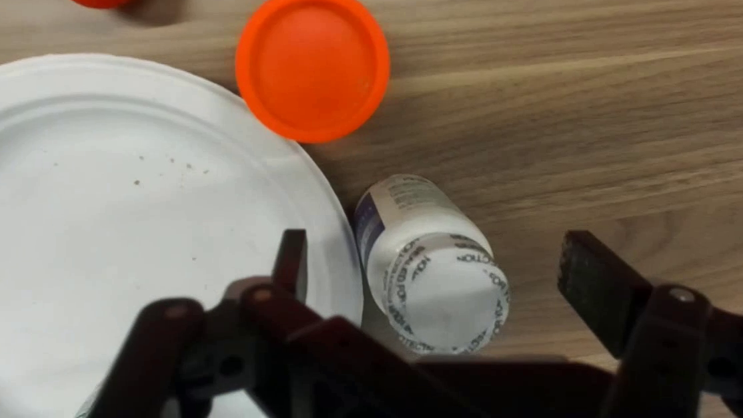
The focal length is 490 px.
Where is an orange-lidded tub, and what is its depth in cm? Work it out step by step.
Pixel: (313, 65)
Opposite edges: (257, 9), (367, 119)
Size in pixels = √((367 - 257)² + (119 - 9)²) = 156 px
Real size ≈ 5.0 cm
Distance from the camera = focal length × real size / size in pixels = 490 × 5.0 / 156 = 15.7 cm
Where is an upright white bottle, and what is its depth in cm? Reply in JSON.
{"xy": [435, 264], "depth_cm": 15.1}
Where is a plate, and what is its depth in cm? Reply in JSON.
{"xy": [82, 217], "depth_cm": 22.2}
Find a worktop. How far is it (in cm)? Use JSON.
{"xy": [581, 83], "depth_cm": 22.6}
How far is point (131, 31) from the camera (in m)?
0.21
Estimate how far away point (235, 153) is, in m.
0.21
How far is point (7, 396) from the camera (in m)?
0.24
